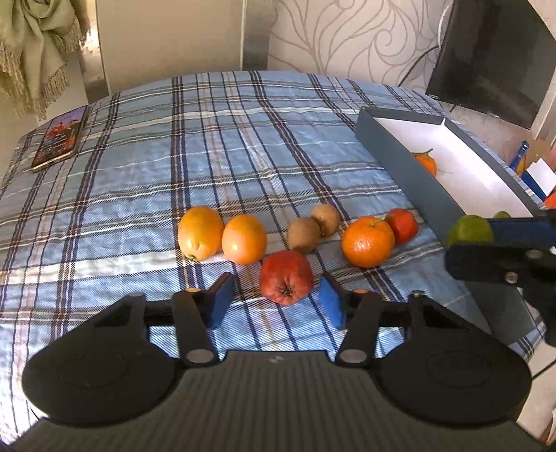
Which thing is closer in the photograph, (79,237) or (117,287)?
(117,287)

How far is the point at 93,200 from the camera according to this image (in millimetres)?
202

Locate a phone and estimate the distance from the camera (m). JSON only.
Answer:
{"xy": [60, 139], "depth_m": 0.260}

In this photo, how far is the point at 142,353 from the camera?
0.184 ft

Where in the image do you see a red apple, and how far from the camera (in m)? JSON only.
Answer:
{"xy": [286, 276], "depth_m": 0.143}

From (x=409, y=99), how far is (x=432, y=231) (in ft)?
1.260

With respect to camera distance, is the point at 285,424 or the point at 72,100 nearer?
the point at 285,424

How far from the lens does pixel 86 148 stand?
255 millimetres

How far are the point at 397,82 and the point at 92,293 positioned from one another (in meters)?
0.798

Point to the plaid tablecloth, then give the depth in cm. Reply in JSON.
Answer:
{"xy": [139, 216], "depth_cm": 19.5}

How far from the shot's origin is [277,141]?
0.928 ft

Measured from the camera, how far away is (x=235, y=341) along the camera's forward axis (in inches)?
5.25

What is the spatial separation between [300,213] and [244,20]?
0.412 m

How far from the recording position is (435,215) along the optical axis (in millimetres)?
201

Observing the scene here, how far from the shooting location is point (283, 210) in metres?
0.214

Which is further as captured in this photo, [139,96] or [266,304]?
[139,96]

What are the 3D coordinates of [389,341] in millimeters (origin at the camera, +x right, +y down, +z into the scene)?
(67, 75, 133)

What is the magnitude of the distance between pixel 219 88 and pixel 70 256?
31.3 cm

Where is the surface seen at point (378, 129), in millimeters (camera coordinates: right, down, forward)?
(114, -99, 262)

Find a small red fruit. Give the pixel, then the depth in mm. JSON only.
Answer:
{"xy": [402, 225], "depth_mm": 184}

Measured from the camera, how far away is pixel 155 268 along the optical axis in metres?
0.166
